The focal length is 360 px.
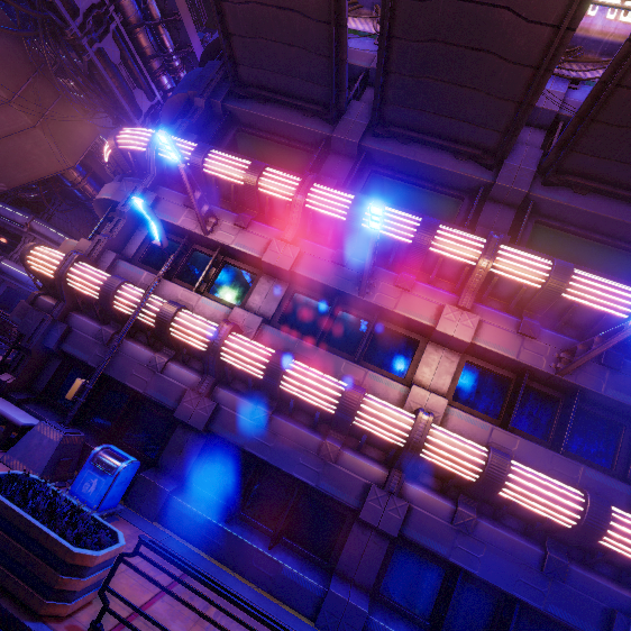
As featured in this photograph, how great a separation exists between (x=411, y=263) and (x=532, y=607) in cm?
797

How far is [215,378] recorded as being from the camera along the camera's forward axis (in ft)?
29.1

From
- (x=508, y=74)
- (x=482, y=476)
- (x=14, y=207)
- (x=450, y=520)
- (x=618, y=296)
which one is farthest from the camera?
(x=14, y=207)

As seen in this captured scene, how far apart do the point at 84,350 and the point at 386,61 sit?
11.2 metres

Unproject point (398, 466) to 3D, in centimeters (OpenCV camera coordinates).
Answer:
(178, 330, 772)

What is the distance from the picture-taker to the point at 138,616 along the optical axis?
197 inches

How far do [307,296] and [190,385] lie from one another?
13.2ft

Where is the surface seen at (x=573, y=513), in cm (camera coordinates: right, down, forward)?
(487, 377, 677)

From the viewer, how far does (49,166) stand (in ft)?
68.9

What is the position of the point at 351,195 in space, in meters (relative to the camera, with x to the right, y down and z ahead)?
(0.96, -3.17, 9.78)

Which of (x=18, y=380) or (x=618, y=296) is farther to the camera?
(x=18, y=380)

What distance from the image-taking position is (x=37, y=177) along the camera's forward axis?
2133 cm

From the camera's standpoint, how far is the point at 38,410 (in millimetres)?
9392

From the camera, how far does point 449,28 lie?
8.43 meters

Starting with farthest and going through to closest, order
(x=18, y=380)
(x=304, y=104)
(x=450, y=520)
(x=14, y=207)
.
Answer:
(x=14, y=207)
(x=304, y=104)
(x=18, y=380)
(x=450, y=520)

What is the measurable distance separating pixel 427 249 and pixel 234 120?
845cm

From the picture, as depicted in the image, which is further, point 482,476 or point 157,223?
point 157,223

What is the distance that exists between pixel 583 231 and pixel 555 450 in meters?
6.09

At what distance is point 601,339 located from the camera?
7438 mm

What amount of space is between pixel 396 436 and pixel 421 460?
0.87 m

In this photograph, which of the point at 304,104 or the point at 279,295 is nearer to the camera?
the point at 279,295

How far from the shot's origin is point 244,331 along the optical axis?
9.38 meters

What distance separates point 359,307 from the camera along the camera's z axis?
9.88 metres
